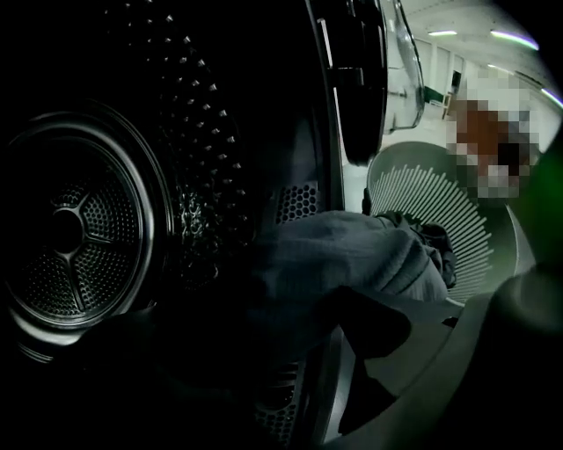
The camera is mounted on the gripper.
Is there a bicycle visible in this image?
No, there is no bicycle visible in the image.

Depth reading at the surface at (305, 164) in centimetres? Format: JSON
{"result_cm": 11.8}

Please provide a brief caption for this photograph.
Laundry at a dryer's open door

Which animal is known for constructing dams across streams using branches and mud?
The beaver is known for constructing dams across streams using branches and mud.

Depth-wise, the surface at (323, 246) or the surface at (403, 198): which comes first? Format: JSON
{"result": "surface at (323, 246)"}

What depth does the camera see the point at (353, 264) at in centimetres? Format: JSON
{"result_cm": 10.5}

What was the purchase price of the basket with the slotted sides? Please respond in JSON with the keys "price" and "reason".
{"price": null, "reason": "The purchase price of the basket cannot be determined from the photo."}

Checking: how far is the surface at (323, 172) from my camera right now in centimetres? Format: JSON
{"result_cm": 11.6}

